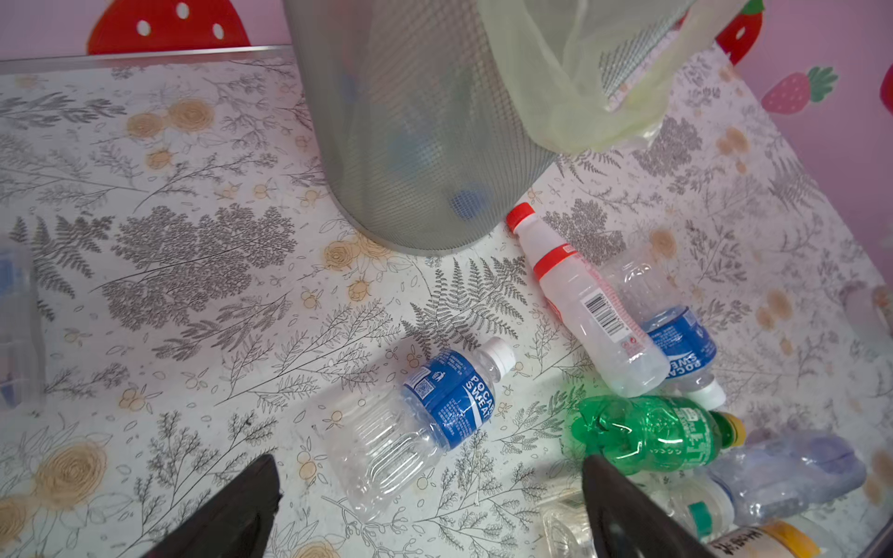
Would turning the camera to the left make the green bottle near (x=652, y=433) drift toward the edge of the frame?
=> yes
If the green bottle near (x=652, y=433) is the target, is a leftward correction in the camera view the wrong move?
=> yes
